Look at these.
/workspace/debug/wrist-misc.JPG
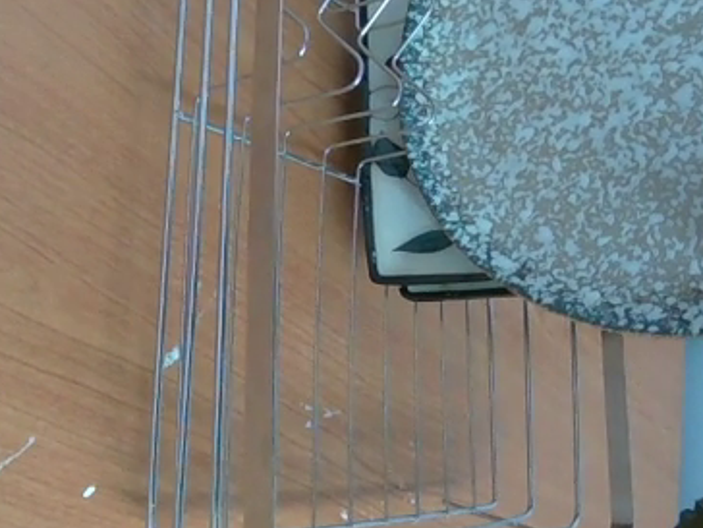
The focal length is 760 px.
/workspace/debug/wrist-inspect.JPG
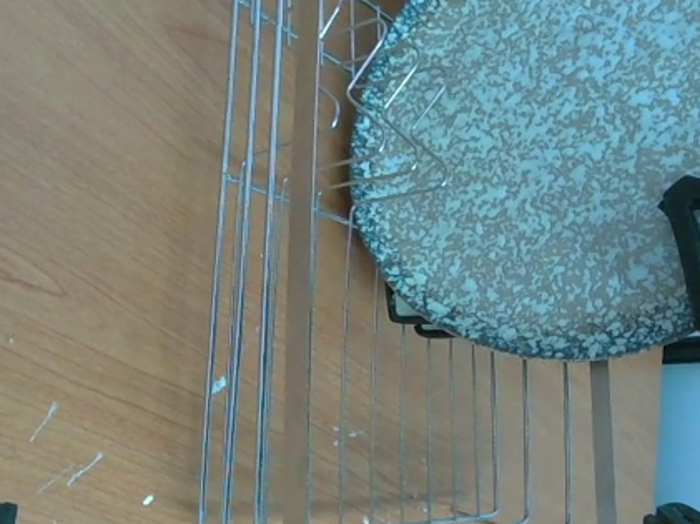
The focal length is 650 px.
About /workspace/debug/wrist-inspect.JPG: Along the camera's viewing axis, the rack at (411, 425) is 47.8 cm out.
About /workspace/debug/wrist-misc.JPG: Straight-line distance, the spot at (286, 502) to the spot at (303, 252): 13.9 cm.
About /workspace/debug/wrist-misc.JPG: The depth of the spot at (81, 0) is 34.3 cm.
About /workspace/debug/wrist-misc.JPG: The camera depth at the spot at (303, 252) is 43.8 cm.
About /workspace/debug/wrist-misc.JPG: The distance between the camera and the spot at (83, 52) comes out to 34.2 cm.
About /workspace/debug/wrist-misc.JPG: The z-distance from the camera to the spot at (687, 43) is 33.1 cm.
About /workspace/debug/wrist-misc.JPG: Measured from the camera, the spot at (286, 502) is 40.4 cm away.
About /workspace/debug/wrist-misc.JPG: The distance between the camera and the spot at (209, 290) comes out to 38.1 cm.
